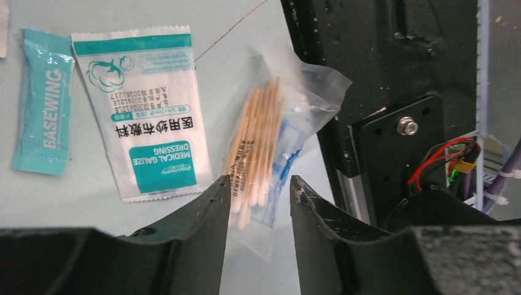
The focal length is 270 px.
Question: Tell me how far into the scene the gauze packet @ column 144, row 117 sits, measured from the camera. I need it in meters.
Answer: 0.153 m.

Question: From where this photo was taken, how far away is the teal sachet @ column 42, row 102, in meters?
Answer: 0.138 m.

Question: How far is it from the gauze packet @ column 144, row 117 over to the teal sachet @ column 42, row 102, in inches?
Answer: 2.0 in.

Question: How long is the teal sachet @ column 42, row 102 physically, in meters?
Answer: 0.076 m.

